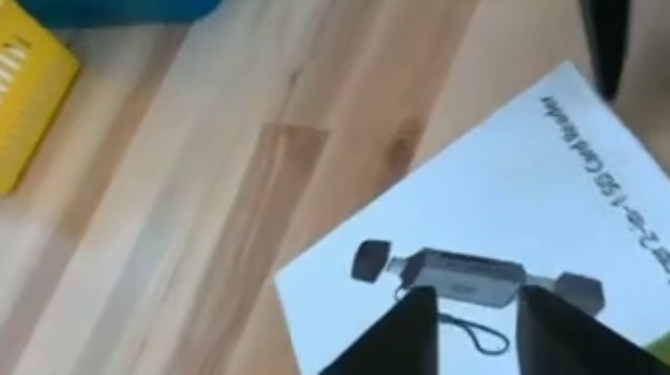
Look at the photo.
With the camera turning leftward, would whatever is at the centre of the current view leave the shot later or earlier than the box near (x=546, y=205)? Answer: later
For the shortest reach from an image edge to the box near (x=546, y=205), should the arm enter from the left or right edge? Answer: right
